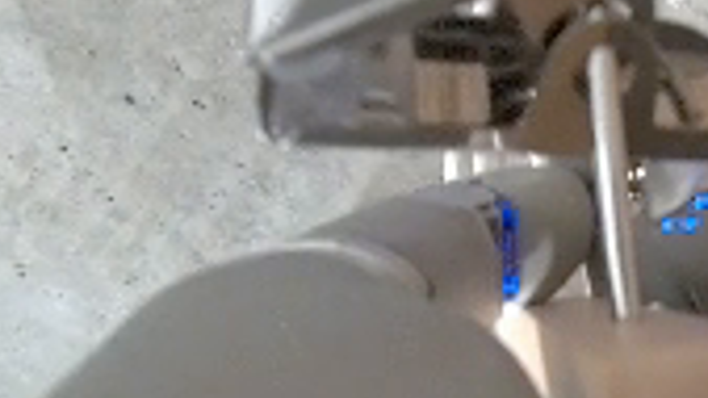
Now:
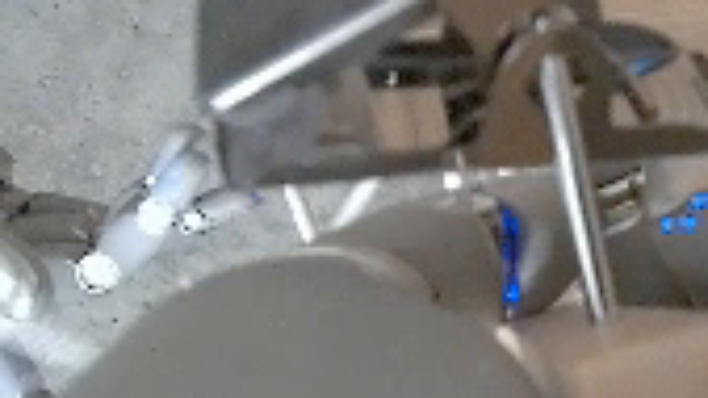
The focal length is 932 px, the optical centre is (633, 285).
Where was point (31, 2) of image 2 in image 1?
out of view
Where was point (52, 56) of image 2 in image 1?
out of view
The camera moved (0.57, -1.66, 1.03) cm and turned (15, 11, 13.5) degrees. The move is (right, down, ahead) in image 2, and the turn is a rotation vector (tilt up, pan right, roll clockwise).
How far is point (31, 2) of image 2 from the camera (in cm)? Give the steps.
Same point in image 1: out of view, so can't triangulate
Depth ≈ 74.2 cm
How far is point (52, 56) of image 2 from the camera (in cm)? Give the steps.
Same point in image 1: out of view, so can't triangulate
Depth ≈ 75.4 cm
